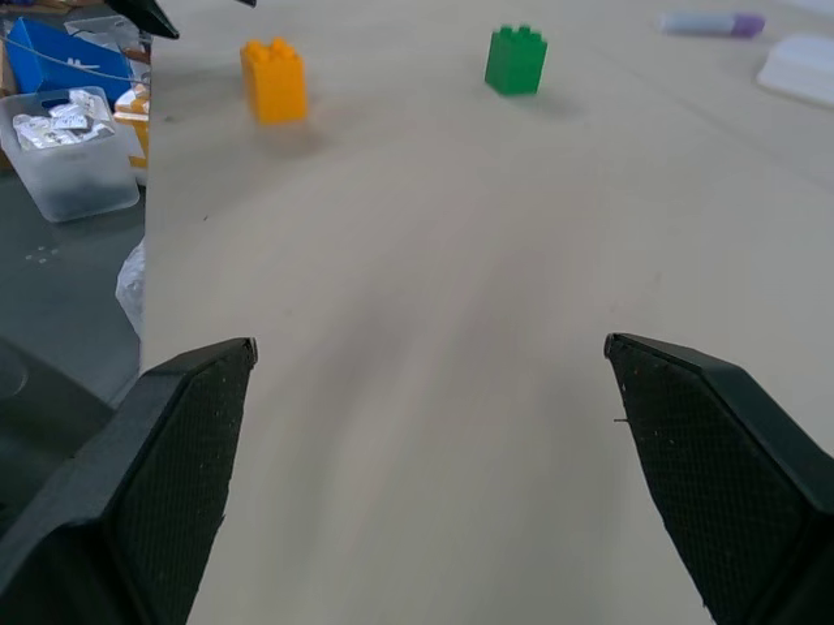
width of the green cube in scene: 4 cm
